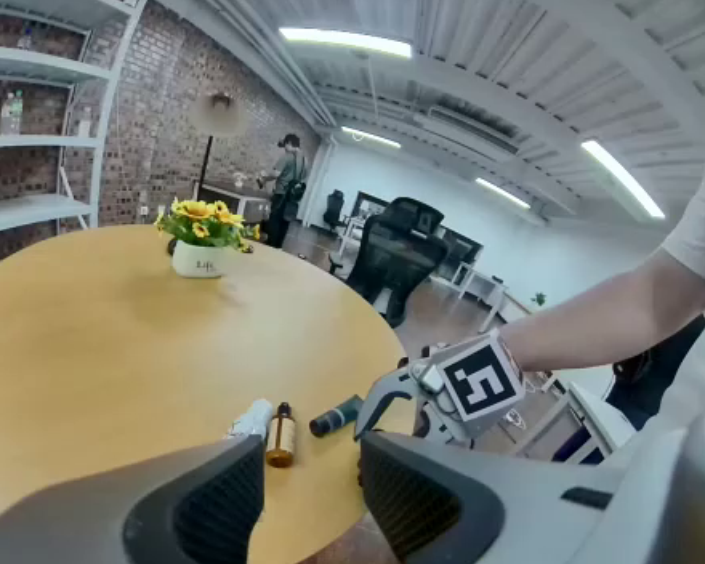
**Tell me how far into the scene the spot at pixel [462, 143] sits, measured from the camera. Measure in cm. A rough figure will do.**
374 centimetres

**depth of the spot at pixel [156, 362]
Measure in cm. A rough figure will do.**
25 centimetres

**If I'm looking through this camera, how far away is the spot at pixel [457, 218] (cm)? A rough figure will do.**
528 centimetres

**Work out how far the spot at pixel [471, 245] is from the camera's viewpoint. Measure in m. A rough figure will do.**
5.39 metres

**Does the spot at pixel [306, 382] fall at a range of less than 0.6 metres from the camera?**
yes

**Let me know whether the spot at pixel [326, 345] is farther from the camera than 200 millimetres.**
yes

